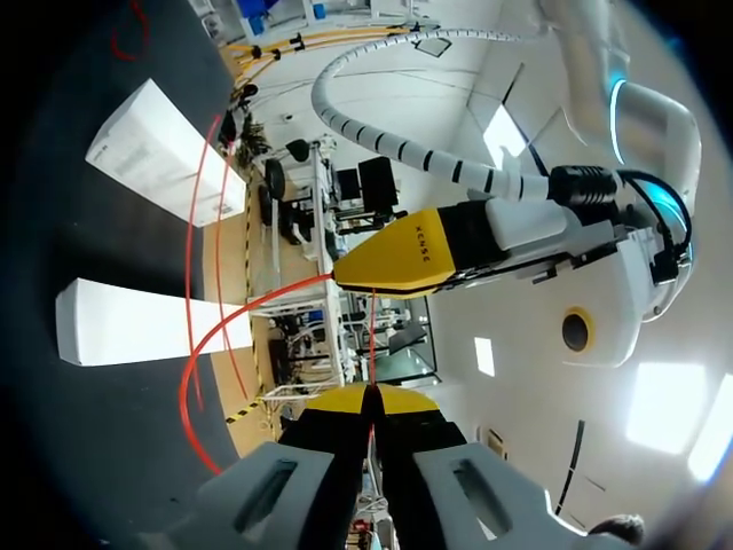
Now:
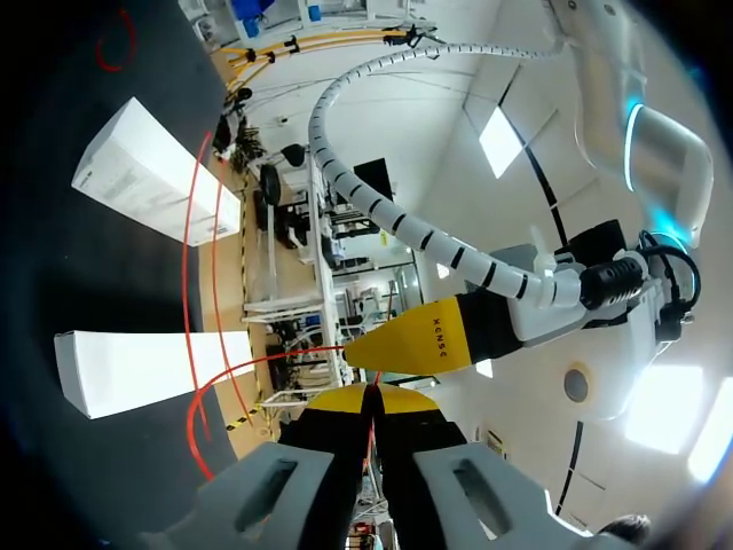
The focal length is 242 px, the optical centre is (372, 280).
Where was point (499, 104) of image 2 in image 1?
[503, 102]
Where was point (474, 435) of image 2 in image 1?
[475, 435]
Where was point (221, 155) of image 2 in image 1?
[226, 150]
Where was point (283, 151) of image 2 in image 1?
[288, 146]
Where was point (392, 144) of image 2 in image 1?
hidden
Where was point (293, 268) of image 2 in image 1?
[297, 265]
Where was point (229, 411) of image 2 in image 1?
[229, 404]
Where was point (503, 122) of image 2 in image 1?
[507, 119]
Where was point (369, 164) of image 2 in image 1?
[374, 161]
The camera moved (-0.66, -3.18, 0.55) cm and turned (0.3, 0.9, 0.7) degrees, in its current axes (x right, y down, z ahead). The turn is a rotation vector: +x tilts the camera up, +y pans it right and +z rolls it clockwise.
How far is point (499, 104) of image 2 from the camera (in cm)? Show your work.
Same point in image 1: (503, 102)
Lens distortion: too large to triangulate
Depth by eye ≈ 172.5 cm
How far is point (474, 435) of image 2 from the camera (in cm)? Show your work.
Same point in image 1: (475, 435)
Lens distortion: too large to triangulate
Depth by eye ≈ 352.9 cm
